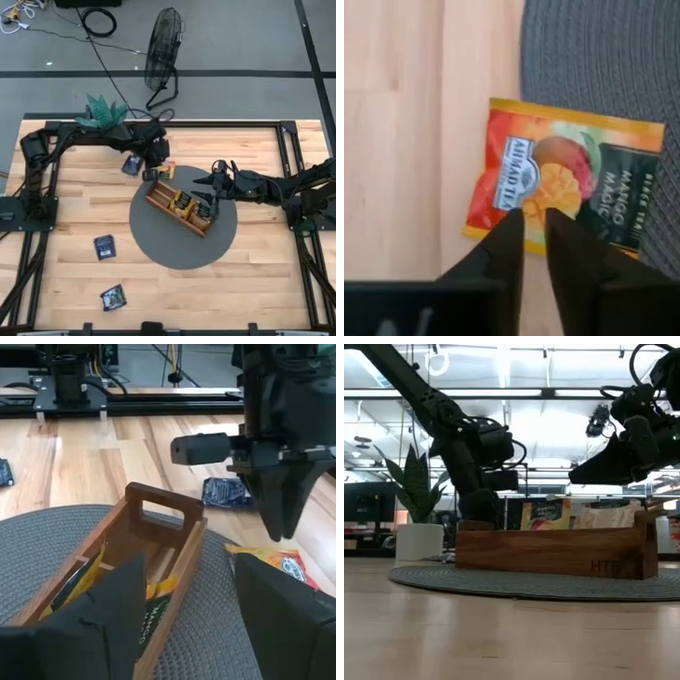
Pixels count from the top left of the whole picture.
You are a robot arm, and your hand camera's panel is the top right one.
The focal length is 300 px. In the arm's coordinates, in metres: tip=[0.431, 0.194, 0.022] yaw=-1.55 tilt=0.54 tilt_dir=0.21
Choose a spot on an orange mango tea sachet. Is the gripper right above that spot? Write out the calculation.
Orange mango tea sachet: pixel (566, 177)
Where the gripper would land: (537, 223)
Gap right in the image ≈ 0.013 m
Gap up in the image ≈ 0.020 m
Image right, in the arm's axes = (cos(yaw), sin(yaw)) = (cos(-1.55), sin(-1.55)) = (0.021, -1.000)
Image up, in the arm's axes = (-sin(yaw), cos(yaw)) = (1.000, 0.021)
Move = gap right · image right + gap up · image up = 0.013 · (0.021, -1.000) + 0.020 · (1.000, 0.021) = (0.020, -0.013) m
Goal = tip + move = (0.431, 0.194) + (0.020, -0.013) = (0.451, 0.181) m
Distance to move = √(0.020² + (-0.013)²) = 0.024 m
Lined up (within 0.02 m)? 0.024 ≥ 0.02, so no
